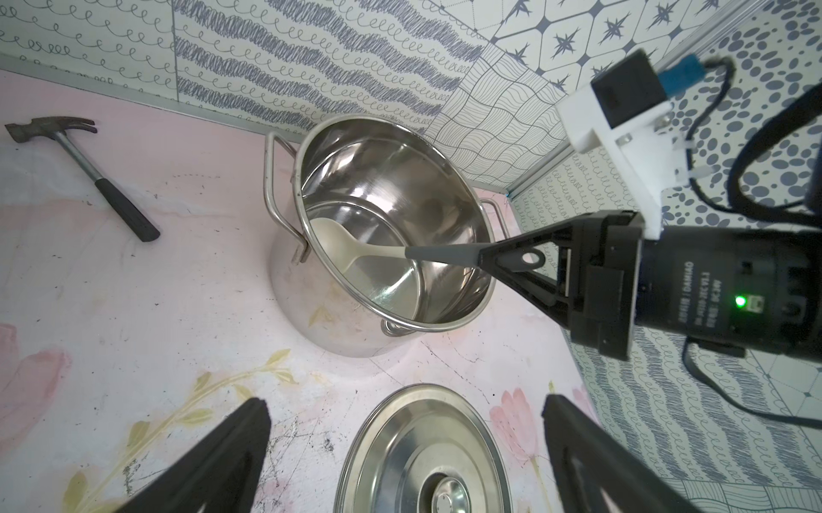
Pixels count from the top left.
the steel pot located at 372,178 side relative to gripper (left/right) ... Left
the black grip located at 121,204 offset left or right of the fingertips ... Left 31.3cm
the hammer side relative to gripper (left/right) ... Left
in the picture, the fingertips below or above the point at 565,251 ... Below
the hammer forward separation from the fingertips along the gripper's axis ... 23.6cm
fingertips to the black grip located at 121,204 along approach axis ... 24.2cm
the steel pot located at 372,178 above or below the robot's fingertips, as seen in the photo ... Above
